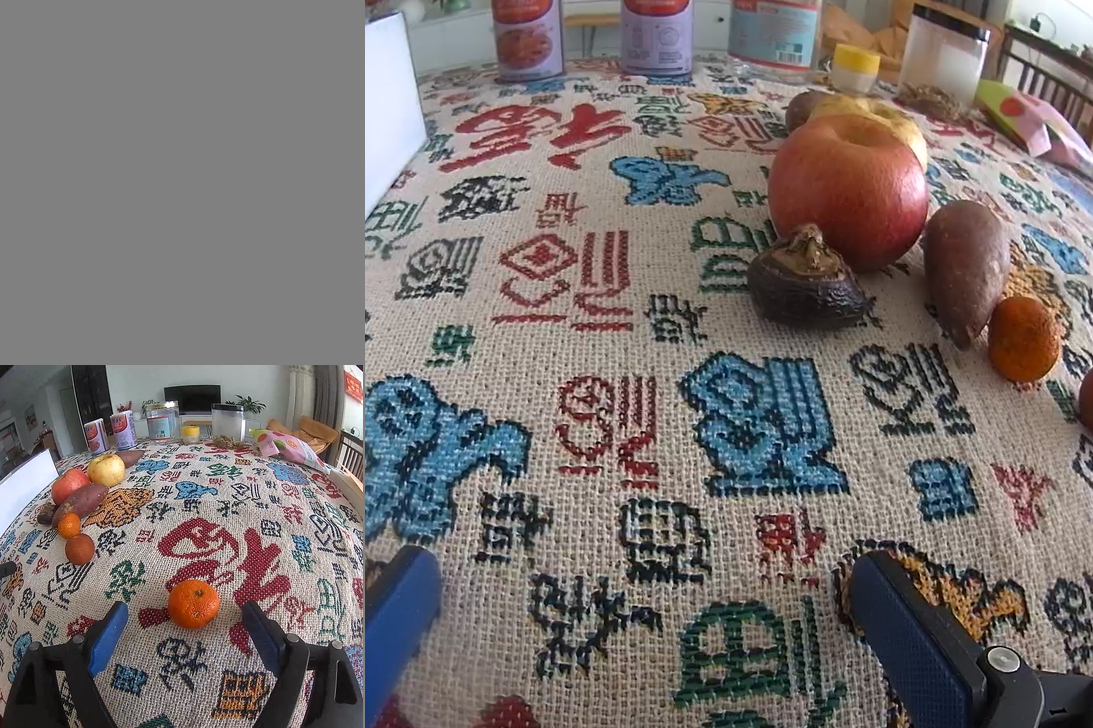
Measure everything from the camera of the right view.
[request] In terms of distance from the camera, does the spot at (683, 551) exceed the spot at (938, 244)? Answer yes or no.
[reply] no
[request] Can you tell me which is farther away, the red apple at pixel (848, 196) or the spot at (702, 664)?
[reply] the red apple at pixel (848, 196)
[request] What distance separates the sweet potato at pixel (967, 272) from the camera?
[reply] about 6 in
